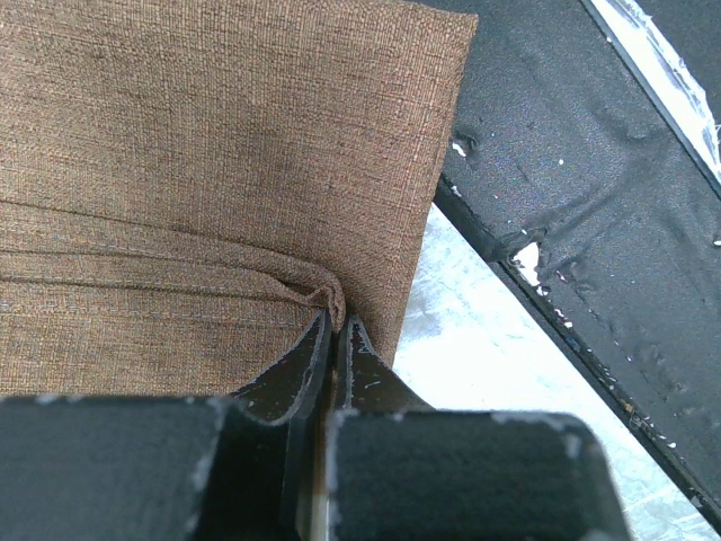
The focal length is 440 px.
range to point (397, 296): 14.2 centimeters
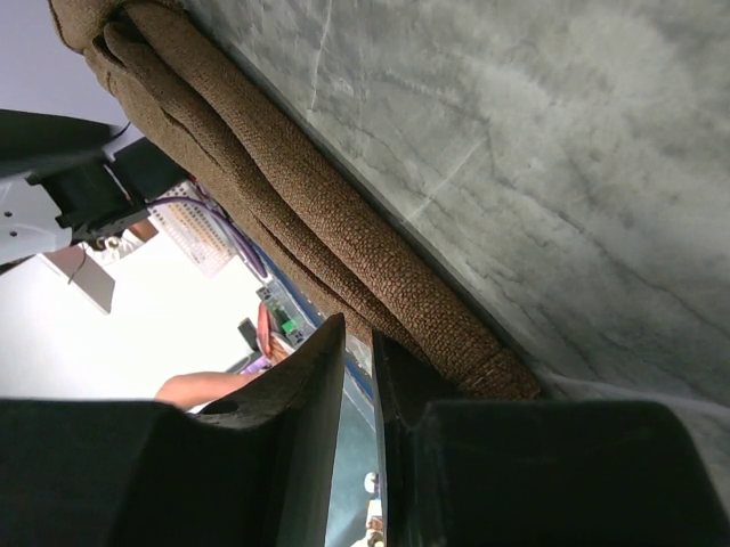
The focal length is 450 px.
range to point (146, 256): 250.5 centimeters
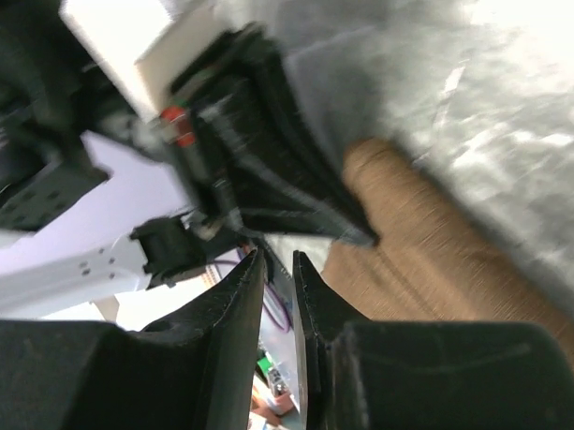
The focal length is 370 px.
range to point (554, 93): 10.6 centimeters
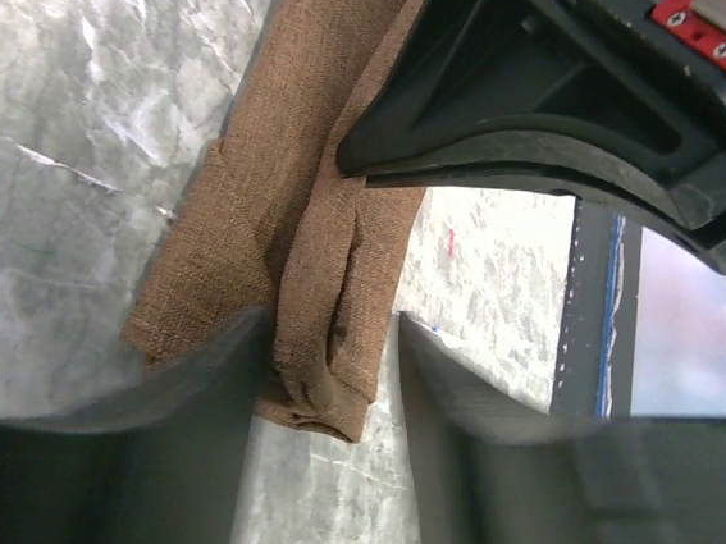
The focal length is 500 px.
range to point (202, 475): 8.0 centimeters
